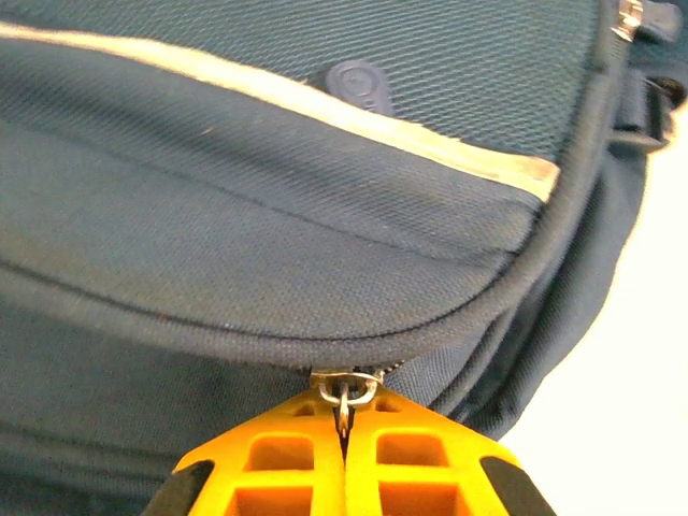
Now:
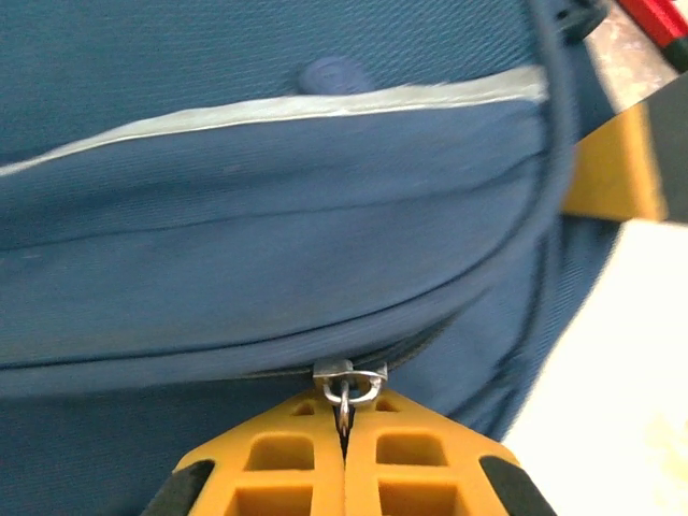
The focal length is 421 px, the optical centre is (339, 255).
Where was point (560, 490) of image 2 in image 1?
[576, 423]
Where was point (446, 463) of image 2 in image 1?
on the gripper
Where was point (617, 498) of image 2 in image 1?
[625, 431]
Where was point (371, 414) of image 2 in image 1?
moved
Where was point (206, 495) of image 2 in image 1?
on the gripper
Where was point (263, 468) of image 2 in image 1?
on the gripper
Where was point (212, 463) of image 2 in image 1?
on the gripper
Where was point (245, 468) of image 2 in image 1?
on the gripper
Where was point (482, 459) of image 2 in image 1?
on the gripper
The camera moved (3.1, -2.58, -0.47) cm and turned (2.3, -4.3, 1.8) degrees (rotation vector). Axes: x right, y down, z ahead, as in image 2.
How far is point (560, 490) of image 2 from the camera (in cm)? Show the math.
Same point in image 1: (576, 423)
Lens distortion: small
With the camera's turn undone = (576, 423) rotated by (-2.3, 4.3, -1.8) degrees = (630, 443)
Parallax in x = 630 − 560 = 70 px
Pixels from centre = 630 − 339 = 291 px
Depth = (focal length × move right − pixels from centre × move ahead) / parallax = (421 × 3.1 − 291 × (-0.47)) / 70 = (1305.1 − (-136.77)) / 70 = 1441.87 / 70 = 20.6 cm
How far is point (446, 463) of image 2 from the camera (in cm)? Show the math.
Same point in image 1: it moves with the camera, so can't triangulate
Estimated depth ≈ 6.3 cm
